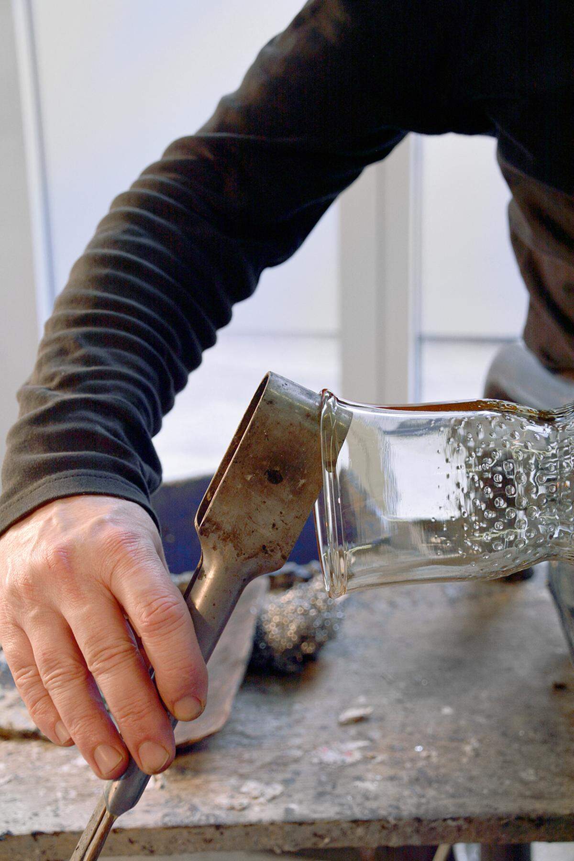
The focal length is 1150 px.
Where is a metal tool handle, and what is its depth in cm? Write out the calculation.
Location: (209, 629)
Opposite edges: (114, 815), (222, 578)
Size in pixels = √((222 - 114)² + (815 - 578)²) = 260 px
Physical size ≈ 15.0 cm
Depth = focal length × physical size / size in pixels = 1150 × 15.0 / 260 = 66.3 cm
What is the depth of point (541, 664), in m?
0.950
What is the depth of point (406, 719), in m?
0.885
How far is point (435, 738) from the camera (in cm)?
86.1
